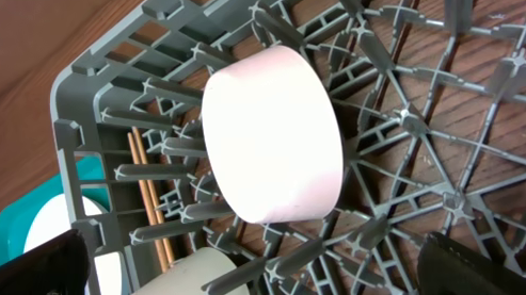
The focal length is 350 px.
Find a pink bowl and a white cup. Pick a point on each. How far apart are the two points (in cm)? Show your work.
Pink bowl: pixel (271, 135), depth: about 20.4 cm
White cup: pixel (186, 290), depth: about 24.7 cm
Offset in the image plane: about 12.7 cm
Depth offset = 24.7 - 20.4 = 4.3 cm
Straight-line distance = sqrt(offset in the image plane^2 + depth offset^2) = sqrt(12.7^2 + 4.3^2) = 13.4 cm
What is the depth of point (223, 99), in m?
0.221
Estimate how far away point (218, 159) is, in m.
0.228
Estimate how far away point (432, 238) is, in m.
0.089
